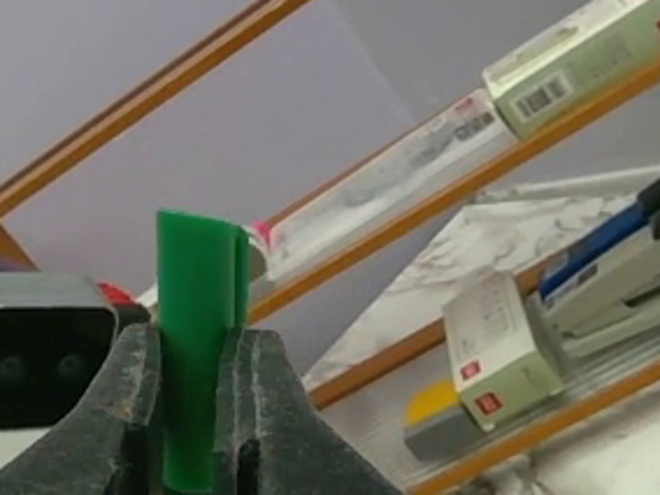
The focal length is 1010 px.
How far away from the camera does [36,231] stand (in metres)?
0.803

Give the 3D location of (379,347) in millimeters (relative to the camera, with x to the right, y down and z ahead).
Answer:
(39, 82, 835)

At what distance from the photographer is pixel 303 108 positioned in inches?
36.86

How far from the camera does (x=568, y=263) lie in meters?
0.644

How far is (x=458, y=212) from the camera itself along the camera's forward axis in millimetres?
962

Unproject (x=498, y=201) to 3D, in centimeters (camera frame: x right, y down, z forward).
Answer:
(15.2, -4.3, 93.9)

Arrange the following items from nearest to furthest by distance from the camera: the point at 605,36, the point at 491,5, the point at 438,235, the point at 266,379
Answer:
the point at 266,379 < the point at 605,36 < the point at 491,5 < the point at 438,235

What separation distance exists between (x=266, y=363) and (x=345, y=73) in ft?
2.811

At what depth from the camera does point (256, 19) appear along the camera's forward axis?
568mm

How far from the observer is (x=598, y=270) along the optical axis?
0.615 m

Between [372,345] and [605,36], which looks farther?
[372,345]

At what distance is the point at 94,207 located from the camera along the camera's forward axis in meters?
0.830

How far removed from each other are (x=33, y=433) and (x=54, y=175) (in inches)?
13.79

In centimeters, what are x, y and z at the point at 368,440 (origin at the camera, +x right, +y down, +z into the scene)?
(2.5, 13.6, 71.8)

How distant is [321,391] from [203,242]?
25.69 inches

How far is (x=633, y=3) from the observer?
1.782ft

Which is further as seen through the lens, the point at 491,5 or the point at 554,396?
the point at 491,5

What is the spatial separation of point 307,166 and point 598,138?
25.8 cm

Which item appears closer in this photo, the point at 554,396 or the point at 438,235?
the point at 554,396

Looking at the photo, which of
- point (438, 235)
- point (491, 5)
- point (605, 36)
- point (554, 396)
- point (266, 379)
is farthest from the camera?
point (438, 235)

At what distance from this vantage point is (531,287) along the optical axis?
68.8 cm

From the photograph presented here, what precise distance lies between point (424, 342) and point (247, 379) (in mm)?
634

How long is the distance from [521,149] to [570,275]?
12.0 cm
